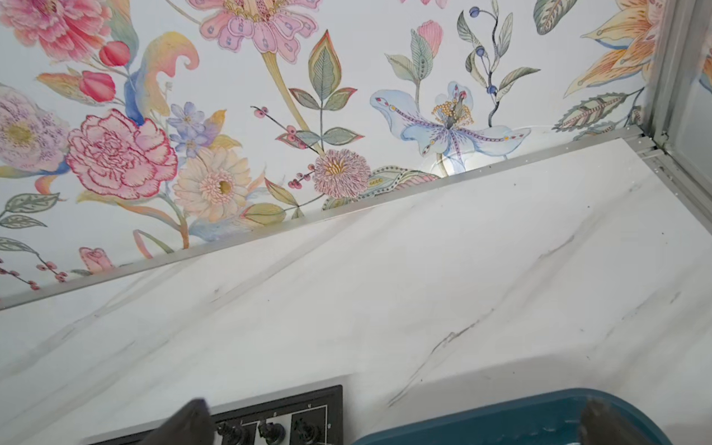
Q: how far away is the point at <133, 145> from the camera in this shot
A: Somewhere near 55.9 centimetres.
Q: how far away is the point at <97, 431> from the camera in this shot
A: Somewhere near 46.9 centimetres.
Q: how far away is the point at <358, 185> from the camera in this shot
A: Somewhere near 60.2 centimetres.
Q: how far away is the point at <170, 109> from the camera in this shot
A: Somewhere near 52.5 centimetres.
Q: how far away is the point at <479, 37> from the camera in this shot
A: Somewhere near 45.5 centimetres.
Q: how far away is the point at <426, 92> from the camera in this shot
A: Somewhere near 50.7 centimetres.
